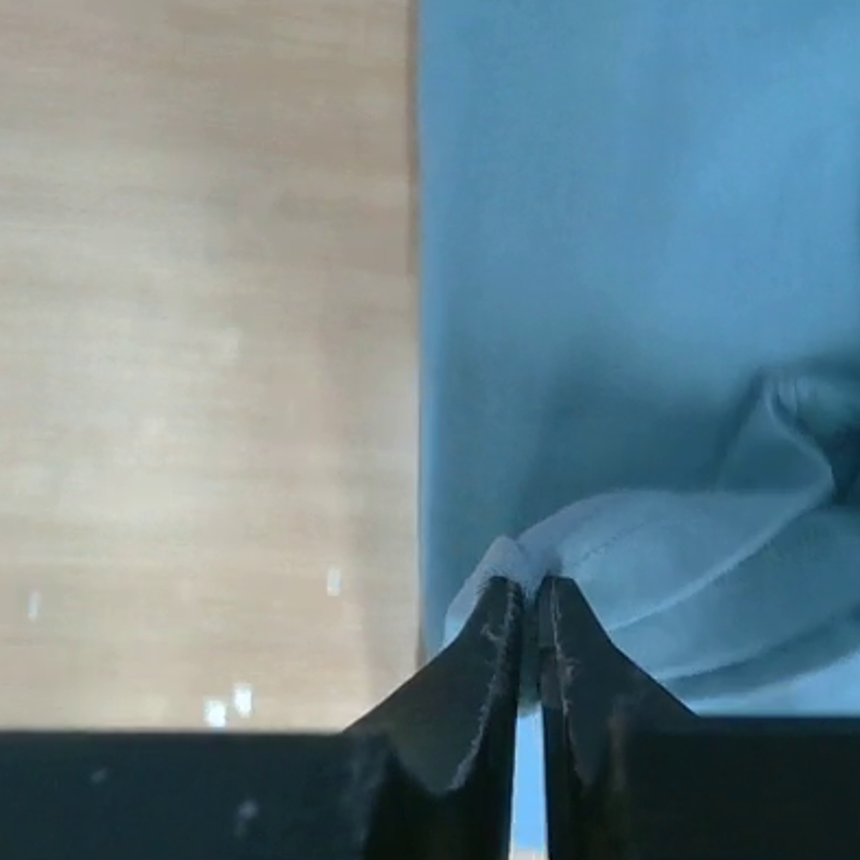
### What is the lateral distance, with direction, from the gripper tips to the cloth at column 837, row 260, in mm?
Around 70 mm to the right.

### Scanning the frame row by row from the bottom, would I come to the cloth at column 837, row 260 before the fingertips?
No.

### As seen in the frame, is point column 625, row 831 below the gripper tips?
Yes.

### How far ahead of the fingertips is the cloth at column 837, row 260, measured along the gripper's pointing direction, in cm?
About 8.4 cm along the axis.

